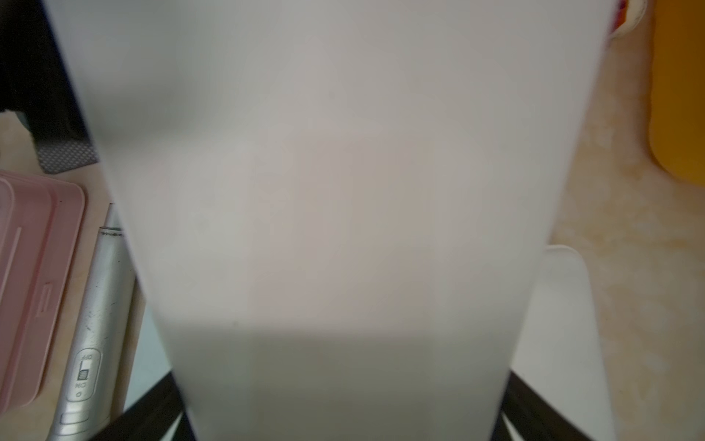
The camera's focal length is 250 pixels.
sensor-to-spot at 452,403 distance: 8 centimeters
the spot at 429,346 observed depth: 10 centimeters
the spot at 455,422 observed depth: 8 centimeters
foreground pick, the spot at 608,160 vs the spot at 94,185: the spot at 608,160
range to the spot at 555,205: 20 centimeters
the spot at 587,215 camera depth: 20 centimeters
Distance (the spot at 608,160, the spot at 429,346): 22 centimeters
